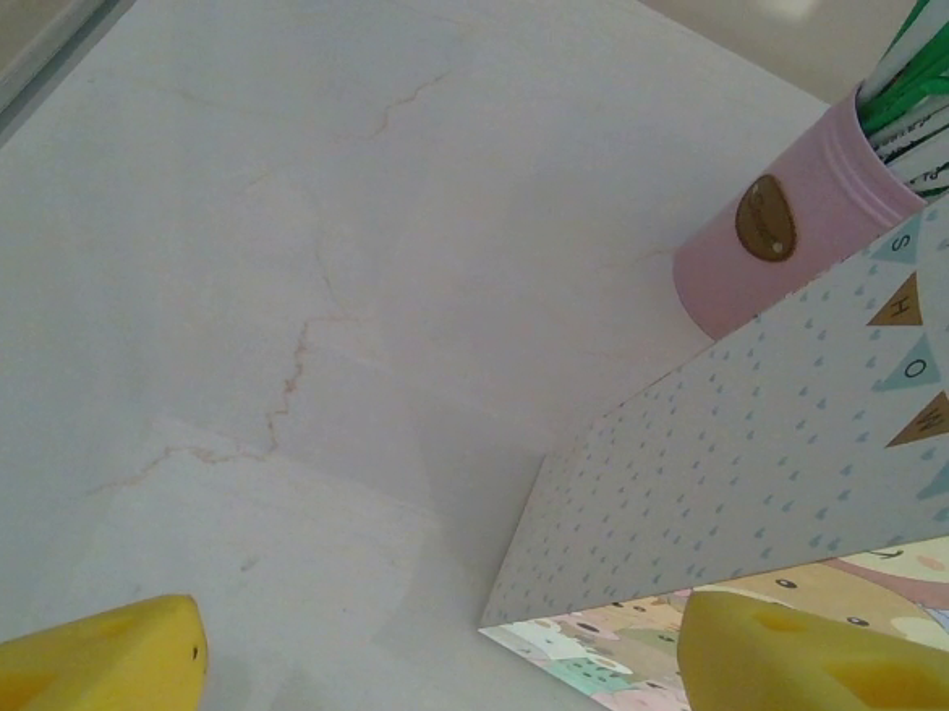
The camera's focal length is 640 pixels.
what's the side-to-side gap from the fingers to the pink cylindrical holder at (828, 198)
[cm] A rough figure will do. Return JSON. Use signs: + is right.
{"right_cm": 22}
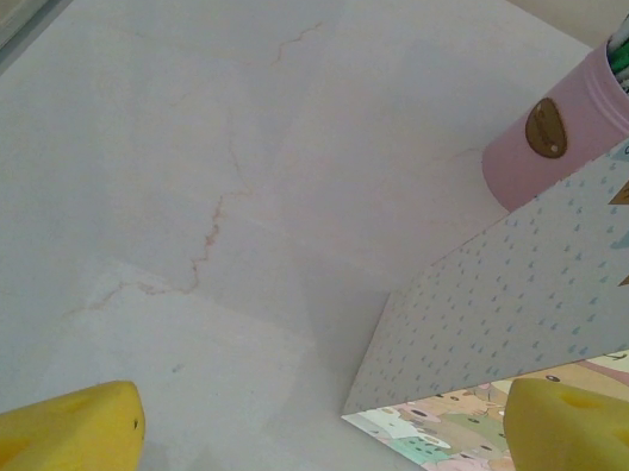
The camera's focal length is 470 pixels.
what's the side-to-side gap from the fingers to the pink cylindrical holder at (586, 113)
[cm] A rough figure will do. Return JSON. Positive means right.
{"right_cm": 21}
